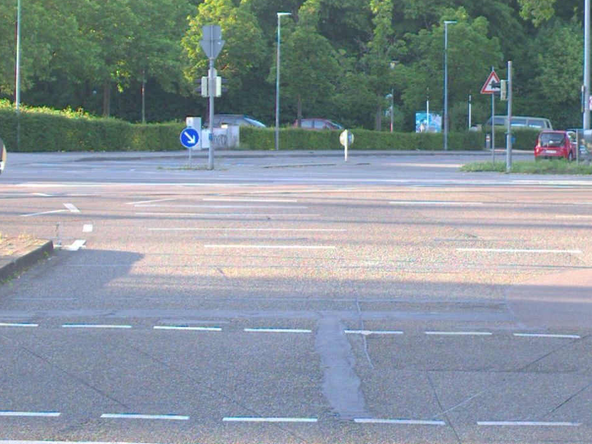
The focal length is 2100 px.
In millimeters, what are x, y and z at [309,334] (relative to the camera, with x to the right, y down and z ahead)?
(103, 851, 15963)

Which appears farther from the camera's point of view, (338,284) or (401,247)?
(401,247)

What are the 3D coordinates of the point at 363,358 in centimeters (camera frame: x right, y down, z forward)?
(46, 92, 1437)

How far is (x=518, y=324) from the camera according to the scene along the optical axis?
16990mm

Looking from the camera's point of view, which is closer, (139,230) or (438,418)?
(438,418)

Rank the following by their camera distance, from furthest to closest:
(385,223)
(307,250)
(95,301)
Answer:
(385,223), (307,250), (95,301)

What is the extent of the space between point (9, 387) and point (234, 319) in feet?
13.5

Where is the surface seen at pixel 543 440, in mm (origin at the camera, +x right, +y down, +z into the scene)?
(1288, 1133, 10969)

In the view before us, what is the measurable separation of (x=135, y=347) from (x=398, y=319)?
2.93 meters

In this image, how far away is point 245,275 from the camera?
69.3ft

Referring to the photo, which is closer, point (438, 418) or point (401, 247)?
point (438, 418)

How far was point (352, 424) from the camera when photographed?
1156cm

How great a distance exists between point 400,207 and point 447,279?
1198cm

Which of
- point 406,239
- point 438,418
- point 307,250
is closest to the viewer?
point 438,418

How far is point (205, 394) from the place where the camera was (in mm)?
12461

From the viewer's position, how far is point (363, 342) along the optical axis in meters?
15.5

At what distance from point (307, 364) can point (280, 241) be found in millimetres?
11977

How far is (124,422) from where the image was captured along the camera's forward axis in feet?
37.3

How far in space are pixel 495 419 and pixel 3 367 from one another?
136 inches

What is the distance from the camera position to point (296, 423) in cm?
1156

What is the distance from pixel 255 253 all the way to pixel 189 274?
282 centimetres

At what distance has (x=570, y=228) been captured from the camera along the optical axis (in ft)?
95.1

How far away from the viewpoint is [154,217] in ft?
99.4
